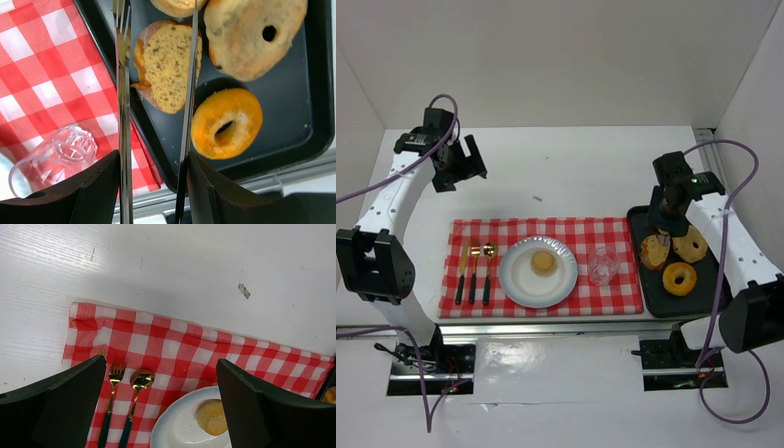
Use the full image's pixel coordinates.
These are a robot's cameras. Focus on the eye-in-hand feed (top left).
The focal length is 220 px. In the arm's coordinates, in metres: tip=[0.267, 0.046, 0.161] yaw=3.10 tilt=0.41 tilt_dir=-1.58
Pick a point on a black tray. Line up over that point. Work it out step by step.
Black tray: pixel (314, 106)
Where the gripper would land: (159, 96)
Offset right in the image ≈ 0.206 m
Offset up in the image ≈ -0.020 m
Image right, in the arm's axes = (cos(yaw), sin(yaw)) = (cos(3.10), sin(3.10)) = (-0.999, 0.042)
Image up, in the arm's axes = (-sin(yaw), cos(yaw)) = (-0.042, -0.999)
Move = offset right * image right + offset up * image up = 0.206 * (-0.999, 0.042) + (-0.020) * (-0.042, -0.999) = (-0.205, 0.029) m
Target = tip + move = (0.267, 0.046) + (-0.205, 0.029) = (0.062, 0.075) m
Distance to move = sqrt((-0.205)^2 + 0.029^2) = 0.207 m
Lined up before the move (within 0.02 m)? 0.207 >= 0.02, so no
